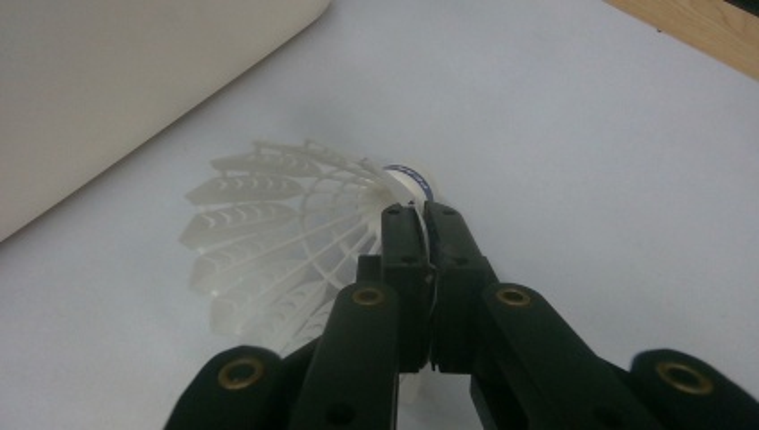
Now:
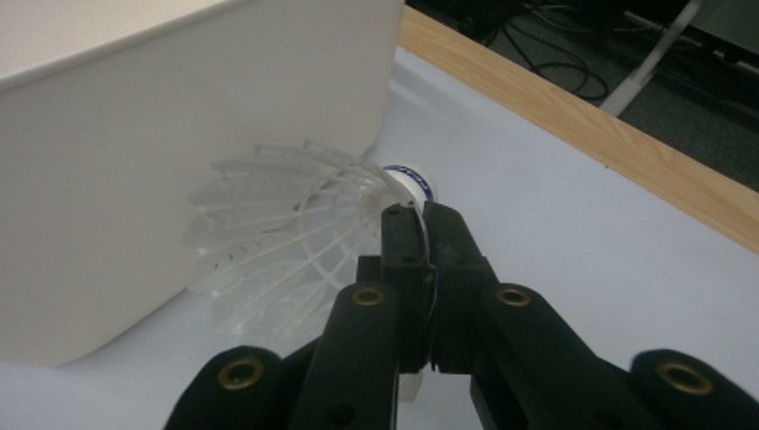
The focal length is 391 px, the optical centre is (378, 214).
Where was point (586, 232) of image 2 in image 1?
[631, 116]
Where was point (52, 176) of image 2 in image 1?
out of view
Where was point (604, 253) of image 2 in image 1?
[656, 144]
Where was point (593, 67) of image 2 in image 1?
out of view
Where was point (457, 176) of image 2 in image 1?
[451, 48]
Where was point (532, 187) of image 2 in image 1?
[556, 59]
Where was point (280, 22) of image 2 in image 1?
out of view
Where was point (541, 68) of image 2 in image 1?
out of view
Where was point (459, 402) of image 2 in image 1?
hidden
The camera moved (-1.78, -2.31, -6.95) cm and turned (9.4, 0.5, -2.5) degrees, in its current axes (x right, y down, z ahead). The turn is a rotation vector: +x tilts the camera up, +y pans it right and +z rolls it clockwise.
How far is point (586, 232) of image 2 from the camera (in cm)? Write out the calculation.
Match in image 1: (631, 116)
Lens distortion: small
With the camera's turn undone = (631, 116) rotated by (-9.4, -0.5, 2.5) degrees = (623, 193)
Disparity in y = 193 − 232 = -39 px
Pixels from centre = 193 − 214 = -21 px
Depth = (focal length × move down − pixels from centre × move ahead) ÷ disparity = (391 × (-2.31) − (-21) × (-6.95)) ÷ (-39) = (-903.21 − 145.95) ÷ (-39) = -1049.16 ÷ (-39) = 26.9 cm
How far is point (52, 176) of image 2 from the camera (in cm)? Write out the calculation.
Match in image 1: out of view, so can't triangulate
Depth ≈ 11.0 cm
